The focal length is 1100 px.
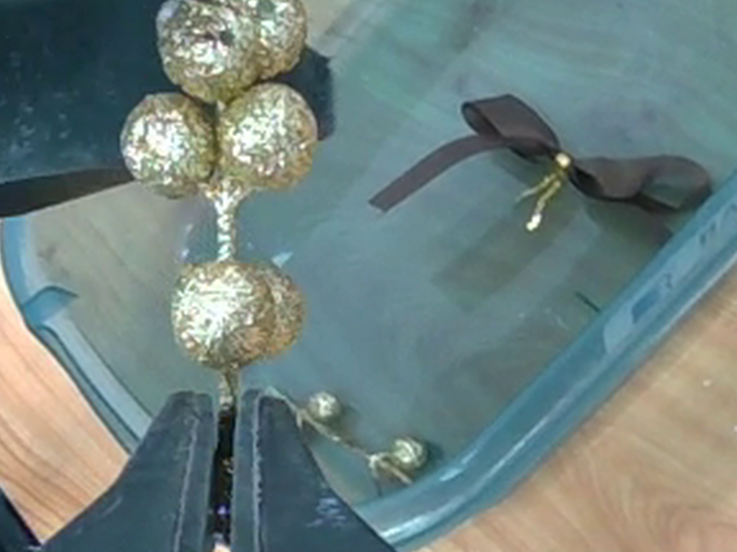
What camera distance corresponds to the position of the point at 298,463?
0.116 meters

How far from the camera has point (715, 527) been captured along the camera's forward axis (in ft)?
1.142

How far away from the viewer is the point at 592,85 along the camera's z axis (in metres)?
0.435

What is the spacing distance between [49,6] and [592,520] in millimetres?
250

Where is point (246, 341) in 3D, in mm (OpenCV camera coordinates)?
(-15, 8, 130)

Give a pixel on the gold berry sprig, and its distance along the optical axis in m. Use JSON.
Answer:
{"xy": [221, 126], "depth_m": 0.141}

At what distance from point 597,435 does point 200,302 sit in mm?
268

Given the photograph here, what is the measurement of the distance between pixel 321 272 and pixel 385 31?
116mm

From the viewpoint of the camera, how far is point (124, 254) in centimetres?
43.7

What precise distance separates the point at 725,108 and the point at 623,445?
0.128 meters

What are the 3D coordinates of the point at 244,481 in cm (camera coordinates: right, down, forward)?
(-1.3, 2.1, 11.1)

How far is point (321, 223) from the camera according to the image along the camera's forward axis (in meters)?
0.457

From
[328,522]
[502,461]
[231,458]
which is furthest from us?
[502,461]

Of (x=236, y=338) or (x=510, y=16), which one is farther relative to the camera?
(x=510, y=16)

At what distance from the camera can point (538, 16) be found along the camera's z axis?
1.506 feet

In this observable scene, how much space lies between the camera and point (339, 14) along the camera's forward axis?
50.5 centimetres

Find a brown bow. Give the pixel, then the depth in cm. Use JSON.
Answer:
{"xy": [641, 180], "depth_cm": 39.2}

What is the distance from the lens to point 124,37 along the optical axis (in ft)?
0.594

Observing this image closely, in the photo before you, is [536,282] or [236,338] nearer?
[236,338]
